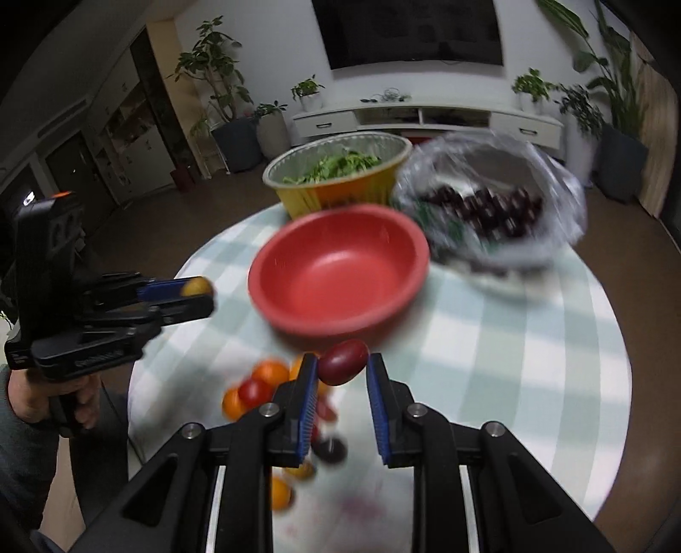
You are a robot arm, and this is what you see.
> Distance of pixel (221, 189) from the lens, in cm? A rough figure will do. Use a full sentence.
In this image, the depth of pixel (221, 189) is roughly 210 centimeters.
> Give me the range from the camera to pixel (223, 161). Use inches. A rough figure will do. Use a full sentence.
The depth of pixel (223, 161) is 90 inches.
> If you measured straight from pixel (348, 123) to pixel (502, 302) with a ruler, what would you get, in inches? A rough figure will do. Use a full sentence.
Going straight from pixel (348, 123) to pixel (502, 302) covers 75 inches.
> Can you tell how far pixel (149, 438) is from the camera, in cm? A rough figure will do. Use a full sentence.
Pixel (149, 438) has a depth from the camera of 22 centimeters.
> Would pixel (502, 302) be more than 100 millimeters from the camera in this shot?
yes
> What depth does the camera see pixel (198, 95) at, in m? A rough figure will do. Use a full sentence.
Relative to the camera, pixel (198, 95) sits at a depth of 1.93 meters.
